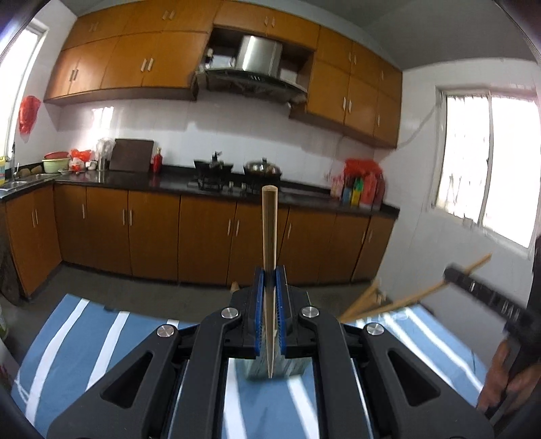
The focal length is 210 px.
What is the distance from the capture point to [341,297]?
175.4 centimetres

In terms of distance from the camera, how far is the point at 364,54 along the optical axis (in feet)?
4.73

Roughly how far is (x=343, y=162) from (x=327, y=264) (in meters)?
1.13

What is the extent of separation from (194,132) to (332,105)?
1.24m

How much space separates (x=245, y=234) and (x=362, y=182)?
1.34 meters

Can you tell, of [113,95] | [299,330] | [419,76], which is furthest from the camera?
[419,76]

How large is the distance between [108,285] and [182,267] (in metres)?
0.65

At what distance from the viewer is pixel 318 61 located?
4.560 feet

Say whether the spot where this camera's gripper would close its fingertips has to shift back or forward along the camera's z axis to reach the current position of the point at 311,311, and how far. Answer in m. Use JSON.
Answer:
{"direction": "back", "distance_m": 0.055}

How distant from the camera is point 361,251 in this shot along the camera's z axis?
1832mm

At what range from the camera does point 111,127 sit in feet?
4.64

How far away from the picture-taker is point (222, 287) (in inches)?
63.11

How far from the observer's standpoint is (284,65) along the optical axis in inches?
65.70

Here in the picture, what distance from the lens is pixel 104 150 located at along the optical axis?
4.488ft

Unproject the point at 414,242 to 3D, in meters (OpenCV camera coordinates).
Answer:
(1.351, 0.219, 1.604)

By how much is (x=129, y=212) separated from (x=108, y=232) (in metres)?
0.26

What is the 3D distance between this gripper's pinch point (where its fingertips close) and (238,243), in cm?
138.1

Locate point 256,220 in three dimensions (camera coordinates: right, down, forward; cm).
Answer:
(-9.7, 0.8, 146.6)

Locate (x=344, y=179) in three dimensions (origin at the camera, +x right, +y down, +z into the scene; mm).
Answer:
(787, -419, 2099)

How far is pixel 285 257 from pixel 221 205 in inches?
25.31

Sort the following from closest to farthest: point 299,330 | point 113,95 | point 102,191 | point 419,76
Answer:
1. point 299,330
2. point 102,191
3. point 113,95
4. point 419,76

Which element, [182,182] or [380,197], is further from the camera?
[380,197]

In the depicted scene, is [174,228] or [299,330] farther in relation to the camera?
[174,228]

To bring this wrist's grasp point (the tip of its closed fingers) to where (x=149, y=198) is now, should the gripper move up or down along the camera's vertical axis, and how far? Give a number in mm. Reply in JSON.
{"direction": "up", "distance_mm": 170}

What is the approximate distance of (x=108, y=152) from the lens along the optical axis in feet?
4.61

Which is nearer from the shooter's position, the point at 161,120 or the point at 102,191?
the point at 102,191

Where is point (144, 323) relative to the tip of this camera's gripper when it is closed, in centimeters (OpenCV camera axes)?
(-29.7, 21.3, 25.4)
